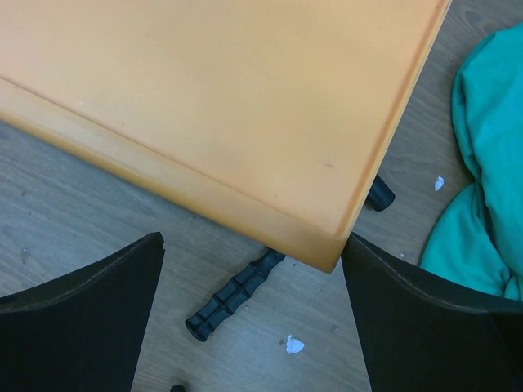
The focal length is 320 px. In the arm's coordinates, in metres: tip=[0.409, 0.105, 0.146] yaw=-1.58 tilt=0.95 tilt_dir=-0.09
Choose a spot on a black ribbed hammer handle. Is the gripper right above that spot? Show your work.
Black ribbed hammer handle: at (233, 298)
Going straight down, the gripper lands at: (250, 240)
Gap right in the picture ≈ -0.007 m
Gap up in the picture ≈ -0.054 m
Picture right, in the arm's axes = (cos(yaw), sin(yaw)) = (cos(-1.58), sin(-1.58)) = (-0.009, -1.000)
Picture up, in the arm's axes = (-sin(yaw), cos(yaw)) = (1.000, -0.009)
Move = gap right · picture right + gap up · picture up = -0.007 · (-0.009, -1.000) + (-0.054) · (1.000, -0.009) = (-0.054, 0.007) m
Target = tip + move = (0.409, 0.105) + (-0.054, 0.007) = (0.355, 0.112) m
Length of the move = √((-0.054)² + 0.007²) = 0.054 m
Lined up (within 0.02 m)? 0.054 ≥ 0.02, so no
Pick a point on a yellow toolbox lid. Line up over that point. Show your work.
Yellow toolbox lid: at (205, 98)
Going straight down, the gripper lands at: (250, 240)
Gap right in the picture ≈ -0.020 m
Gap up in the picture ≈ 0.060 m
Picture right, in the arm's axes = (cos(yaw), sin(yaw)) = (cos(-1.58), sin(-1.58)) = (-0.009, -1.000)
Picture up, in the arm's axes = (-sin(yaw), cos(yaw)) = (1.000, -0.009)
Move = gap right · picture right + gap up · picture up = -0.020 · (-0.009, -1.000) + 0.060 · (1.000, -0.009) = (0.060, 0.019) m
Target = tip + move = (0.409, 0.105) + (0.060, 0.019) = (0.469, 0.124) m
Length of the move = √(0.060² + 0.019²) = 0.063 m
Lined up before moving (within 0.02 m)? 0.063 ≥ 0.02, so no
